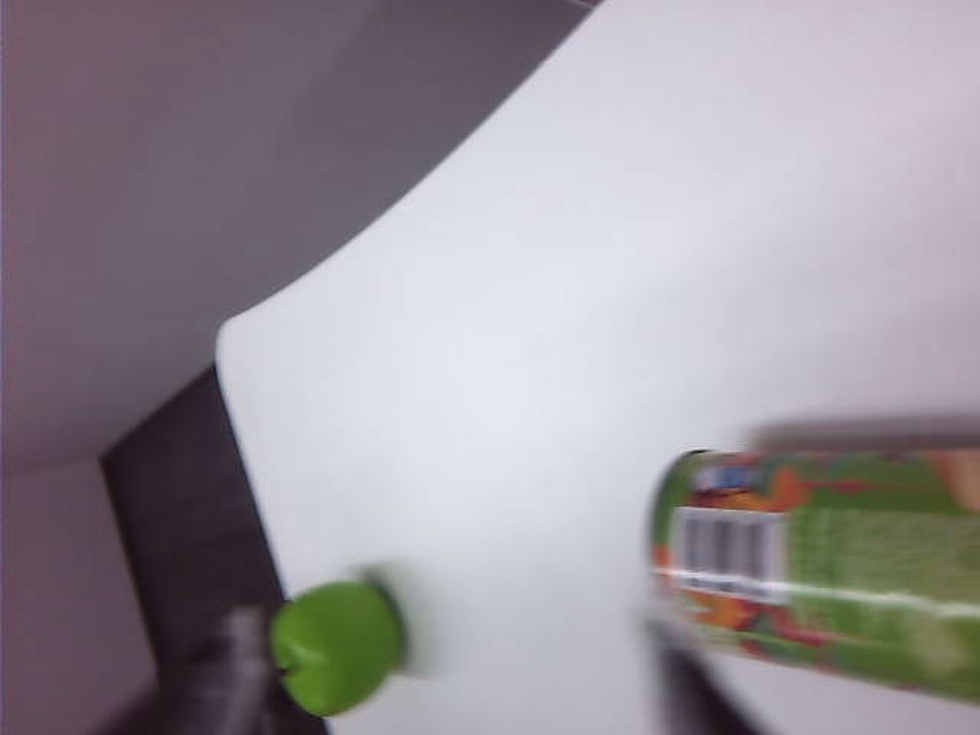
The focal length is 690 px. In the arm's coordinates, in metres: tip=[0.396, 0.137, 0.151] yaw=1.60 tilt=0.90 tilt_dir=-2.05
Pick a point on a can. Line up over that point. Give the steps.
Can: at (827, 576)
Spot straight below the gripper: (881, 445)
Error right in the image ≈ 0.001 m
Error up in the image ≈ -0.030 m
Image right, in the arm's axes = (cos(yaw), sin(yaw)) = (cos(1.60), sin(1.60)) = (-0.029, 1.000)
Image up, in the arm's axes = (-sin(yaw), cos(yaw)) = (-1.000, -0.029)
Move = error right · image right + error up · image up = 0.001 · (-0.029, 1.000) + (-0.030) · (-1.000, -0.029) = (0.030, 0.002) m
New position = tip + move = (0.396, 0.137) + (0.030, 0.002) = (0.426, 0.139) m
Distance to move = √(0.030² + 0.002²) = 0.030 m
Already lined up (within 0.02 m)? 0.030 ≥ 0.02, so no
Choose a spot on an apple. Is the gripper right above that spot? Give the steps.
Apple: at (337, 645)
Spot straight below the gripper: (881, 445)
Error right in the image ≈ -0.285 m
Error up in the image ≈ -0.186 m
Image right, in the arm's axes = (cos(yaw), sin(yaw)) = (cos(1.60), sin(1.60)) = (-0.029, 1.000)
Image up, in the arm's axes = (-sin(yaw), cos(yaw)) = (-1.000, -0.029)
Move = error right · image right + error up · image up = -0.285 · (-0.029, 1.000) + (-0.186) · (-1.000, -0.029) = (0.194, -0.280) m
New position = tip + move = (0.396, 0.137) + (0.194, -0.280) = (0.590, -0.143) m
Distance to move = √(0.194² + (-0.280)²) = 0.341 m
Lined up (within 0.02 m)? 0.341 ≥ 0.02, so no
